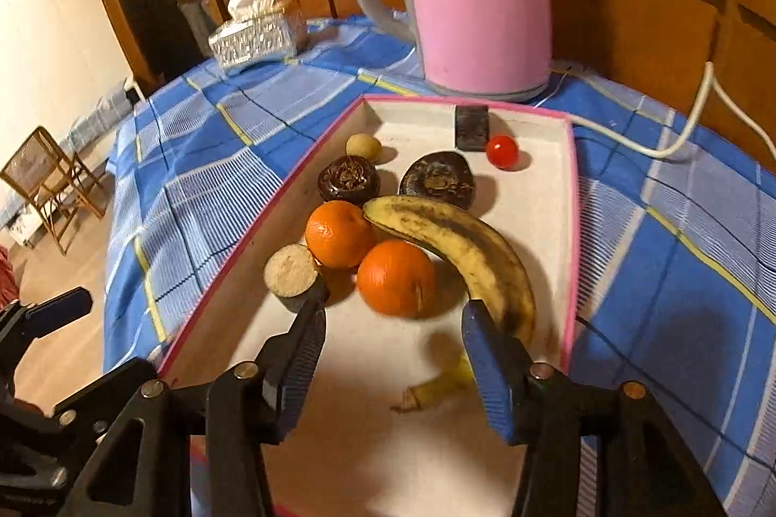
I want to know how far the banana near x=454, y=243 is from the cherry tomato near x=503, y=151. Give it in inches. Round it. 4 in.
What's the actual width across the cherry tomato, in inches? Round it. 1 in.
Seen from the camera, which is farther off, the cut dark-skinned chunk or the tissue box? The tissue box.
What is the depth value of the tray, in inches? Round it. 6 in.
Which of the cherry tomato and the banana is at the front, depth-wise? The banana.
